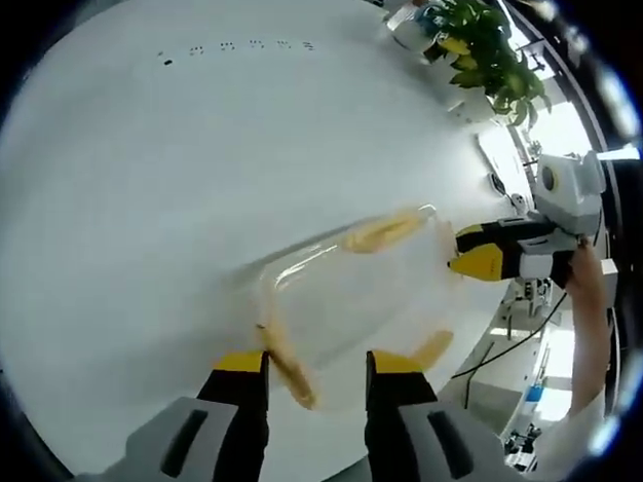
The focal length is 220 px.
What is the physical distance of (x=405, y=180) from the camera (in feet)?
0.874

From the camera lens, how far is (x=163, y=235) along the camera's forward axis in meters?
0.142

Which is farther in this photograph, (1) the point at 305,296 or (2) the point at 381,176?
(2) the point at 381,176

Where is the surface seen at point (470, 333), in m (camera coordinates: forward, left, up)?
(0.307, -0.280, -0.168)

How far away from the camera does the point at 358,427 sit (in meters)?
0.189

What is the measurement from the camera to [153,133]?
142 millimetres

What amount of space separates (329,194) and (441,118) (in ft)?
1.217

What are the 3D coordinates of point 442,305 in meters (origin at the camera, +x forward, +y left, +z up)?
(0.270, -0.175, -0.092)

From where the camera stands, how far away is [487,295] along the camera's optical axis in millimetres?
349

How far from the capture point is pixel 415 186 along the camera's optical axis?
10.80 inches

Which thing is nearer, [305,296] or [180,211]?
[180,211]

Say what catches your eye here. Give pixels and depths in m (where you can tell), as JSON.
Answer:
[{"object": "leafy green plant", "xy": [488, 48]}, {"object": "clear plastic container", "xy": [349, 290]}, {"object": "white table", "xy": [149, 202], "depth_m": 0.139}]

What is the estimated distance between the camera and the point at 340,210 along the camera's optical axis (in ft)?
0.705

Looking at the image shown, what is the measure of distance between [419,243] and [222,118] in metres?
0.271

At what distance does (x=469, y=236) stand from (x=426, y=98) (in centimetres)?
36.6

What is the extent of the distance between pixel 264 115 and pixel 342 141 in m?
0.092

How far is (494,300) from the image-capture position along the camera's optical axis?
36.9cm

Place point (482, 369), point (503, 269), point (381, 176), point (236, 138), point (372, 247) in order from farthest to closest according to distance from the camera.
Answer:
point (482, 369) → point (381, 176) → point (372, 247) → point (236, 138) → point (503, 269)
